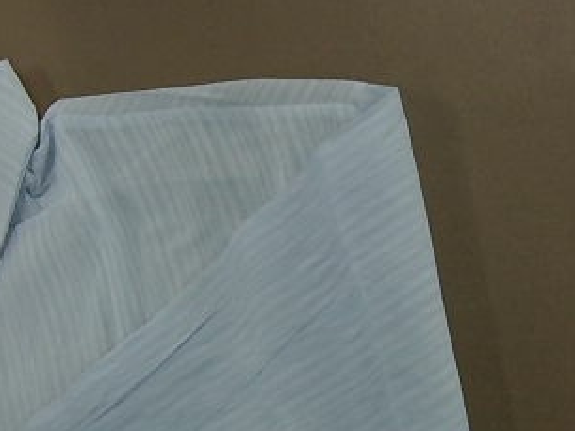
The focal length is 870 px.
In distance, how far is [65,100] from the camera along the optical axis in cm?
40.9

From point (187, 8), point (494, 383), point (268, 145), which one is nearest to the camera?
point (494, 383)

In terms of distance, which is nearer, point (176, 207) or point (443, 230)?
point (443, 230)

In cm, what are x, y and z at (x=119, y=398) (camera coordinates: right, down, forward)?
(-7.3, 7.9, 37.8)

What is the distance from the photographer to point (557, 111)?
33.8 cm

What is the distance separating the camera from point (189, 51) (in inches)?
15.61

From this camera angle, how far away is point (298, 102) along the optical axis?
14.66 inches

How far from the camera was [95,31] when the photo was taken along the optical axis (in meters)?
0.41

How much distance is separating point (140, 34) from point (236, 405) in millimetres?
175

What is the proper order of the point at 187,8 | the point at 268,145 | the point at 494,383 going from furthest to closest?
the point at 187,8
the point at 268,145
the point at 494,383

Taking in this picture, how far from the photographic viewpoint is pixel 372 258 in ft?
1.11

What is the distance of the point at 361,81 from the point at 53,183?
0.486 ft

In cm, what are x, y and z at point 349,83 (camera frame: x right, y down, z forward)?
(2.6, -5.5, 36.7)

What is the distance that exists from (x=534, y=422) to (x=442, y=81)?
5.52 inches

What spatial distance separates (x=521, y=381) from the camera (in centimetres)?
32.7

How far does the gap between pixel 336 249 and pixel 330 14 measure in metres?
0.10

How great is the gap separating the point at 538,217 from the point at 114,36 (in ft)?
0.69

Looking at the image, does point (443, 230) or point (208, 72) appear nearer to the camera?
point (443, 230)

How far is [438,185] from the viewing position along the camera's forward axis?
0.35 metres

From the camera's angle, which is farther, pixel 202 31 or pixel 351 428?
pixel 202 31

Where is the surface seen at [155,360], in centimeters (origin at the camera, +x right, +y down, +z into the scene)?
(-5.7, 6.3, 37.6)

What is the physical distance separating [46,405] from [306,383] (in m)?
0.12

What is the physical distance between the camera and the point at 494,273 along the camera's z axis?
336mm
